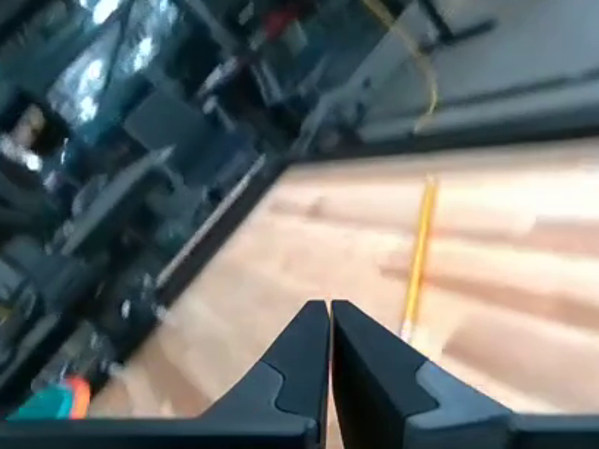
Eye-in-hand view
Operator: Quick check: how far is pixel (128, 62) from pixel (146, 85) (m)?
Robot: 0.19 metres
Operator: Is pixel (97, 291) located more distant from the camera compared to pixel (535, 62)?
Robot: no
Operator: Is it the case that pixel (273, 223) lies farther from the camera than pixel (151, 5)?
Robot: no
Operator: Please determine whether pixel (146, 85) is closer to the camera than pixel (442, 253).
Robot: no
Operator: Please tell me the depth of pixel (128, 62) as seen from the camera. (Unit: m)
Robot: 3.25 metres
